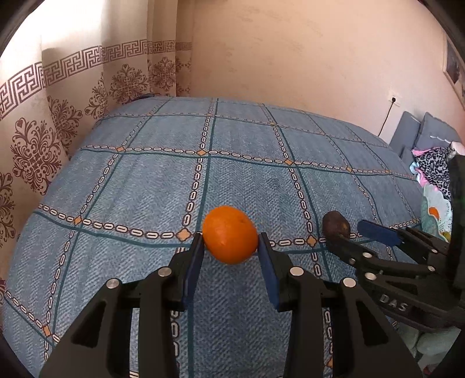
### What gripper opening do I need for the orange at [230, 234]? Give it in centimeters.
3.3cm

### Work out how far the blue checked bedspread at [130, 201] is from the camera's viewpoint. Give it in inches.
6.6in

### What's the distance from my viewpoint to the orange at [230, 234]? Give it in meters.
0.106m

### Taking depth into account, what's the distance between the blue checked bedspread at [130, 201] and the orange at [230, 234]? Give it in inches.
4.9in

